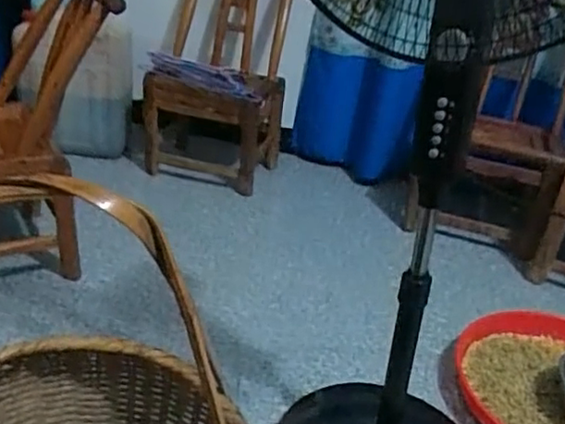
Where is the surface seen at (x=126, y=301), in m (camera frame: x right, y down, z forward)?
(-0.335, 0.192, 1.330)

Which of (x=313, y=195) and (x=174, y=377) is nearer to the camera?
(x=174, y=377)

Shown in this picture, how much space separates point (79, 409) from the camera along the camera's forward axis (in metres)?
0.85

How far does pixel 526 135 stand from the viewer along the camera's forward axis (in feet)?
5.57

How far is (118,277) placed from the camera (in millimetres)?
1391

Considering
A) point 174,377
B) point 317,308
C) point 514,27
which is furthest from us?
point 317,308

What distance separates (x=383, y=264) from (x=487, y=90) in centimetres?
59.6

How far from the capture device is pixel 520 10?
0.64 m

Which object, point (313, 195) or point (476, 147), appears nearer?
point (476, 147)

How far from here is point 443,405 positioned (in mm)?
1157

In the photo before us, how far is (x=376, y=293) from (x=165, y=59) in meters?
0.82

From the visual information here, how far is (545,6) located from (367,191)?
1.29 metres

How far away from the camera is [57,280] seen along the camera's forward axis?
53.05 inches

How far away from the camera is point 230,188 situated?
1.80m

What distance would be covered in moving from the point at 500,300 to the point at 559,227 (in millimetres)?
221

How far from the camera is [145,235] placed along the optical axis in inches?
20.43

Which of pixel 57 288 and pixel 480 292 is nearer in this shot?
pixel 57 288

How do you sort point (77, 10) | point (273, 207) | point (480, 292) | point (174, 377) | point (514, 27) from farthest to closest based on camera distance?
1. point (273, 207)
2. point (480, 292)
3. point (77, 10)
4. point (174, 377)
5. point (514, 27)

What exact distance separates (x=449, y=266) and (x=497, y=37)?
100.3cm

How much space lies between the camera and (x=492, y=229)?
167.5 cm

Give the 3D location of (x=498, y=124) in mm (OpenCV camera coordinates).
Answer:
(579, -232, 1726)

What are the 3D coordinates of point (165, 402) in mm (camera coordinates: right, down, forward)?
(-162, 263, 851)

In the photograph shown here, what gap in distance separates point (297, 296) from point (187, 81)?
632 millimetres
